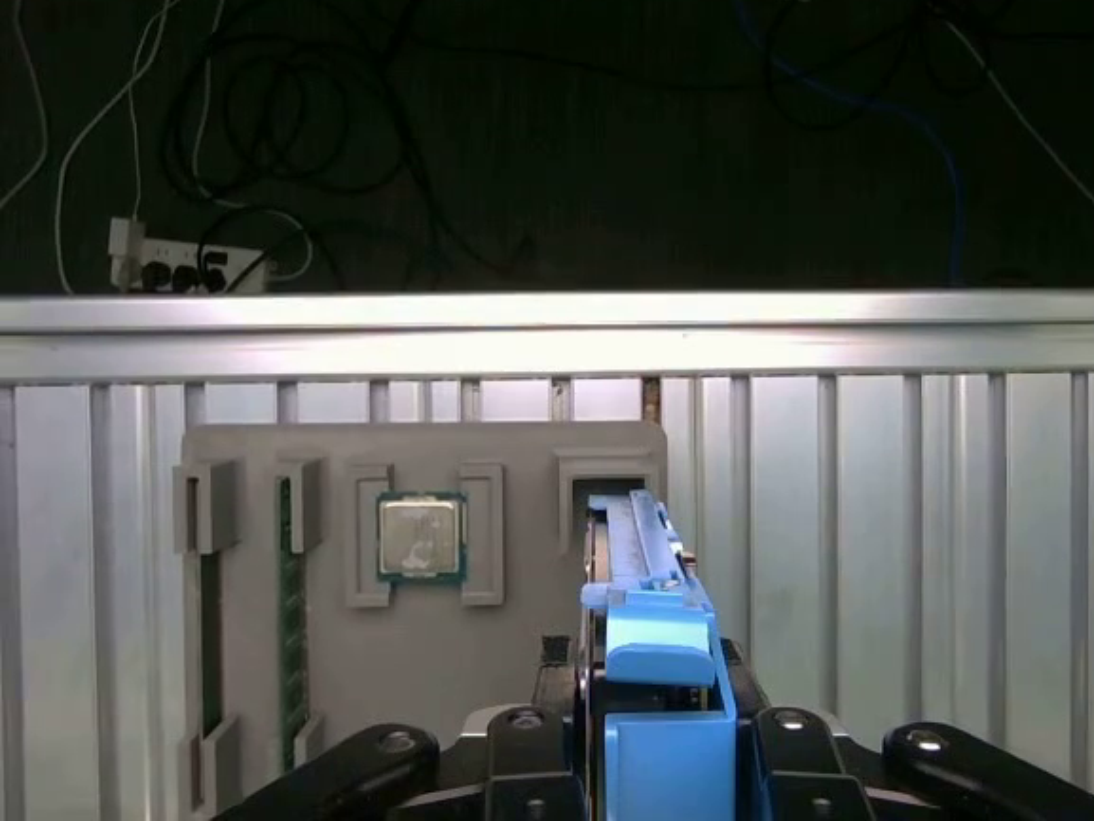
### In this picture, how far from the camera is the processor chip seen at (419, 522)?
~0.307 m

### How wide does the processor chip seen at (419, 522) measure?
~0.033 m

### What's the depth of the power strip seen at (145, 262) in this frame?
~1.124 m

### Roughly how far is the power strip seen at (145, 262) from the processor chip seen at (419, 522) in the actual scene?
~1.053 m

